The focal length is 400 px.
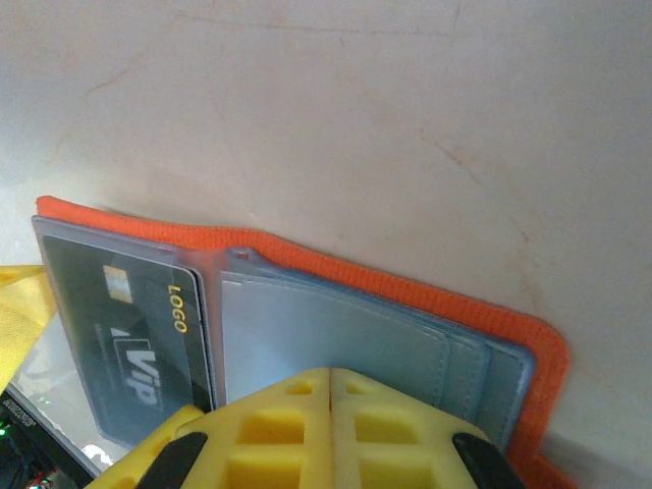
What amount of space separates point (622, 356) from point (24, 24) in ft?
0.592

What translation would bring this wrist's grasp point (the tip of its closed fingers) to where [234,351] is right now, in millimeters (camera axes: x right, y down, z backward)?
(-25, -5, -11)

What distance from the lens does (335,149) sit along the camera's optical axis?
8.0 centimetres

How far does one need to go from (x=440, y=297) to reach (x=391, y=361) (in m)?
0.017

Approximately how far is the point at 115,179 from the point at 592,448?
14.2 centimetres

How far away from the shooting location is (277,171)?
91 millimetres

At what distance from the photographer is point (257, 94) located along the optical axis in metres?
0.086

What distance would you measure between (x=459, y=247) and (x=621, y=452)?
45 mm

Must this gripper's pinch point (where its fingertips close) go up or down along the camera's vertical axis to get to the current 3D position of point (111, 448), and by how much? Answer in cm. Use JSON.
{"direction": "down", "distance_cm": 8.8}

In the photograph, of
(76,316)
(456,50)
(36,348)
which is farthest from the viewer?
(36,348)

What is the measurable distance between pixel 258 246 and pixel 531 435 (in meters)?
0.071

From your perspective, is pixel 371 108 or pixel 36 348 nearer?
pixel 371 108

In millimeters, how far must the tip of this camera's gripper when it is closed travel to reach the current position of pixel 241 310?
28

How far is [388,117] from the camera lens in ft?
0.236

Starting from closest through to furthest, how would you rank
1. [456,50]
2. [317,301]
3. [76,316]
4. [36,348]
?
[456,50]
[317,301]
[76,316]
[36,348]

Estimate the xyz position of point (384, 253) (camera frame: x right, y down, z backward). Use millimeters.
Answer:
(12, 2, -82)

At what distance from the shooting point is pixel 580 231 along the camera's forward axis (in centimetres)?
6.1

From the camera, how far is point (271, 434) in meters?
0.074

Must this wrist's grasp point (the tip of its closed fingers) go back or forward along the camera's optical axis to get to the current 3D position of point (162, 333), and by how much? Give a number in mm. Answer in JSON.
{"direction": "forward", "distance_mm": 19}

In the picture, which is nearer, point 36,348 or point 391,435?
point 391,435

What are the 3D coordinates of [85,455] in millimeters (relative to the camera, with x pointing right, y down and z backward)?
(-168, 149, -279)

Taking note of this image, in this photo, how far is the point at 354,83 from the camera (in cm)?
7.3

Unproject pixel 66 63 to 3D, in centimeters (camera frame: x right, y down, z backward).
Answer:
(-7.9, -5.6, -12.2)

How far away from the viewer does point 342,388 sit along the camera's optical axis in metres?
0.080

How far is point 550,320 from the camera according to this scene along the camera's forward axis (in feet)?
0.225

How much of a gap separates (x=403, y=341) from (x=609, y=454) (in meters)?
0.041

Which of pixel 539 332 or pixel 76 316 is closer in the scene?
pixel 539 332
